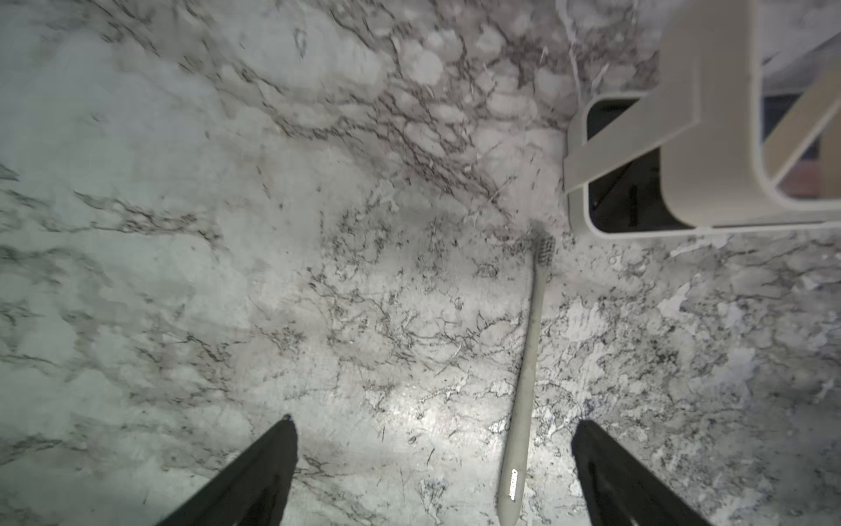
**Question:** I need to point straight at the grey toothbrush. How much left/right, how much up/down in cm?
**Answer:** right 5.6 / down 10.5

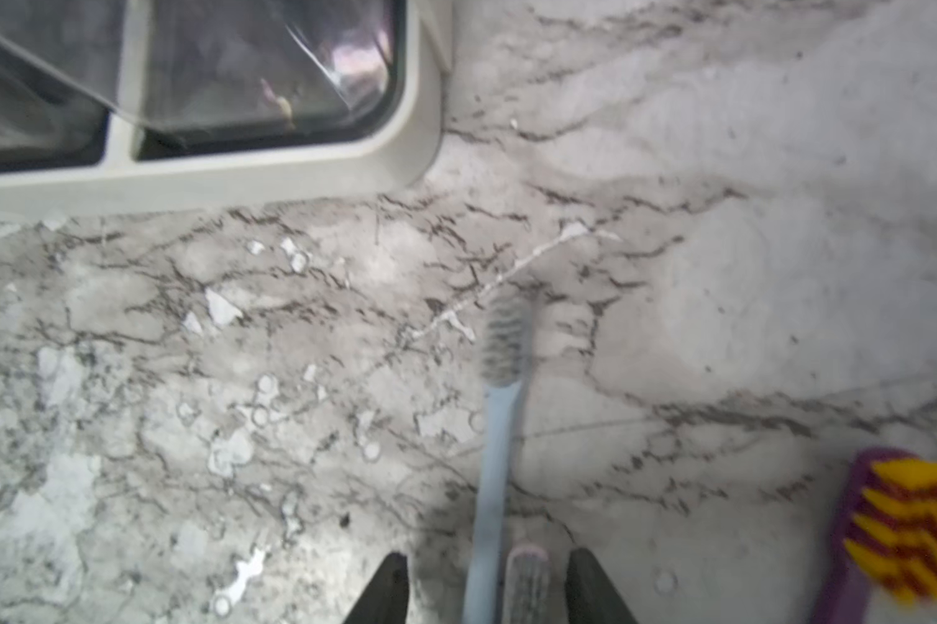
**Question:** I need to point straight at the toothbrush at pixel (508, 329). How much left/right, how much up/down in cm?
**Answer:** right 0.5 / up 4.5

